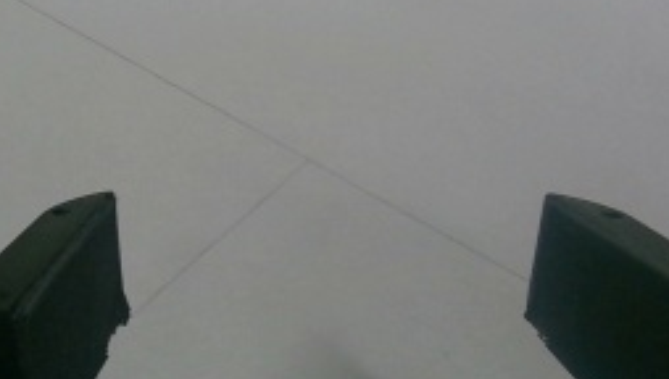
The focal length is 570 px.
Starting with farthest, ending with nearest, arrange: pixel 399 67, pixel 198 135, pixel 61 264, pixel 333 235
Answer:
pixel 399 67 > pixel 198 135 > pixel 333 235 > pixel 61 264

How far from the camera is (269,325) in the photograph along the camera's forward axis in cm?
14.4

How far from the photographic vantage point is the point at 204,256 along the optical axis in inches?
6.15

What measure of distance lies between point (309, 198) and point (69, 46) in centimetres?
12.3

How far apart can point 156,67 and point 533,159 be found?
13.9 centimetres

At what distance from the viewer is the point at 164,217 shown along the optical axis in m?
0.165

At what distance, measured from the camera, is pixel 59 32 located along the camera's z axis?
0.225 m

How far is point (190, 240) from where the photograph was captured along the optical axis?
16.0 cm

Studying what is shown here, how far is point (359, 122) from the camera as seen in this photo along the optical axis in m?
0.201

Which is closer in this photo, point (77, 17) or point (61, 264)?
point (61, 264)

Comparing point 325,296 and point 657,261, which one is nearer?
point 657,261

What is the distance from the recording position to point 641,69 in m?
0.235

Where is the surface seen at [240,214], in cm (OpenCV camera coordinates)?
(-2.8, 0.7, 16.8)

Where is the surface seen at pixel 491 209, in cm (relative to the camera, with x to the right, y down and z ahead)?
(4.7, 0.6, 17.8)

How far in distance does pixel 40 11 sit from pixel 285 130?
129 millimetres

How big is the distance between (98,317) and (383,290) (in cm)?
8.4

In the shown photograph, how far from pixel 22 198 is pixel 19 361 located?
0.119 m

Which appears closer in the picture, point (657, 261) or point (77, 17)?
point (657, 261)

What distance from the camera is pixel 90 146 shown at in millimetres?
182

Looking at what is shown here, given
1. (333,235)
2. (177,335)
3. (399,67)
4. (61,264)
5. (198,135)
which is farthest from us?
(399,67)

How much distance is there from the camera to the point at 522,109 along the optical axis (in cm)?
21.3

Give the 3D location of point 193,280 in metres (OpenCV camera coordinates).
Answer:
(-0.038, 0.024, 0.150)

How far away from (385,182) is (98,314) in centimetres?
11.1
